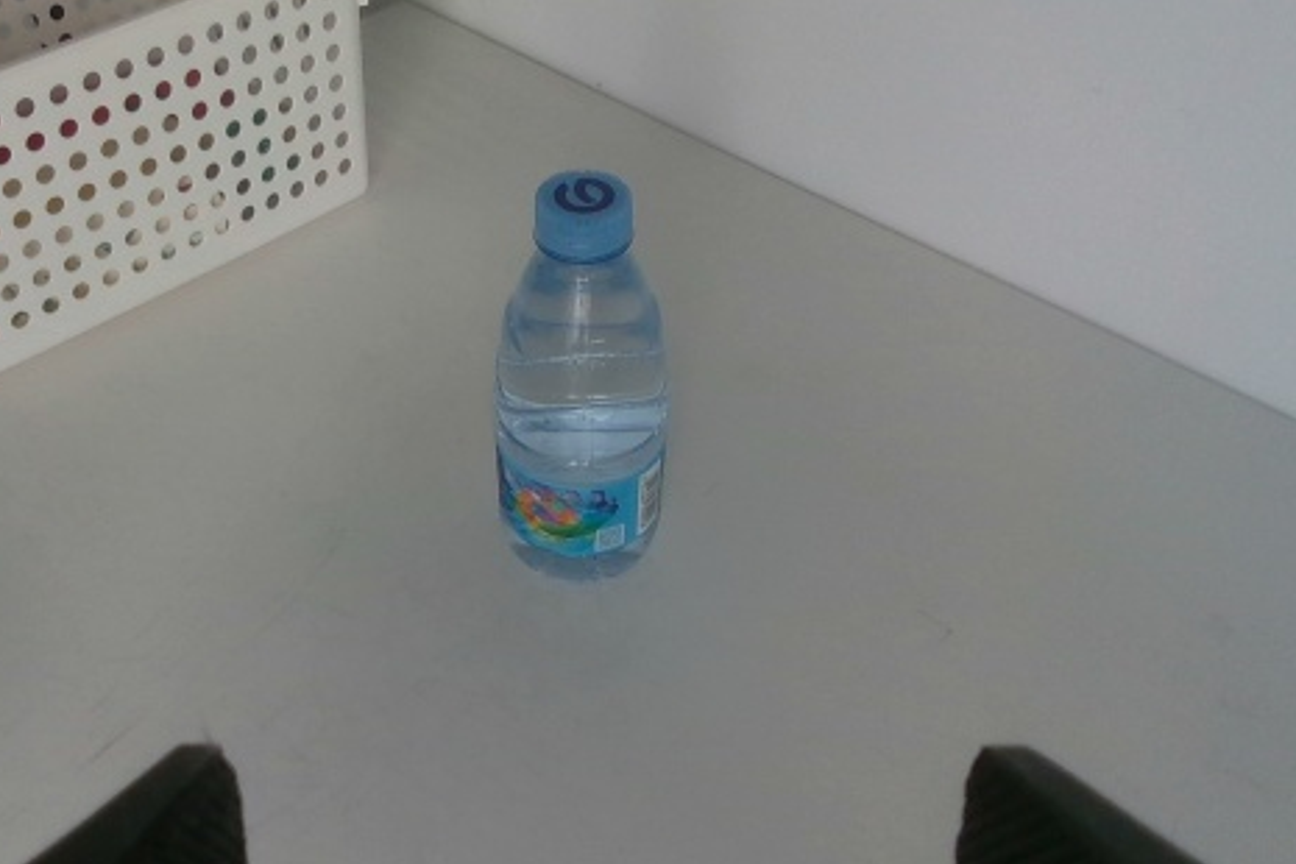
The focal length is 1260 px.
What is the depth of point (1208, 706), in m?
0.474
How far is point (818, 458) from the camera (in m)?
0.566
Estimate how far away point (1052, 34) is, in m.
0.556
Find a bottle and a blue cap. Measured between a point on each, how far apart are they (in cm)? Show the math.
Bottle: at (583, 363), depth ~ 42.6 cm
Blue cap: at (583, 199), depth ~ 41.4 cm
Offset across the image ~ 5.3 cm
Depth offset = 42.6 - 41.4 = 1.2 cm
Distance = sqrt(offset across the image**2 + depth offset**2) = sqrt(5.3**2 + 1.2**2) = 5.4 cm
